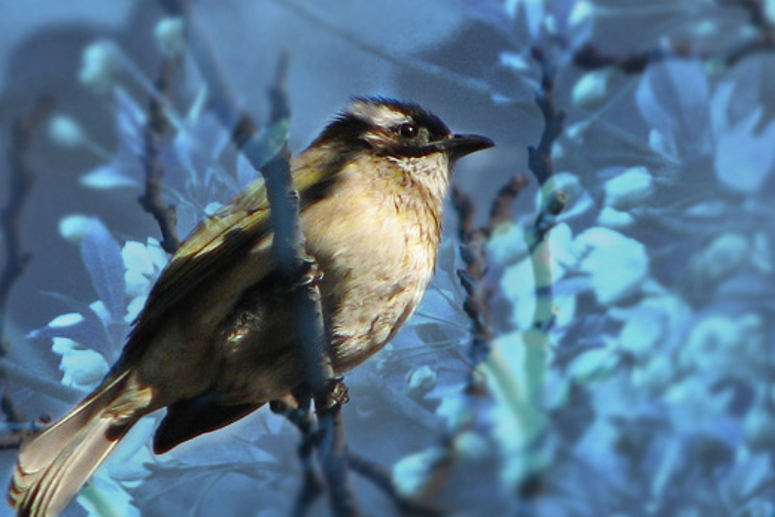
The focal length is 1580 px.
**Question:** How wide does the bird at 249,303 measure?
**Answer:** Approx. 61 mm.

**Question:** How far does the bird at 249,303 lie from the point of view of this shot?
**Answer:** Approx. 471 mm.

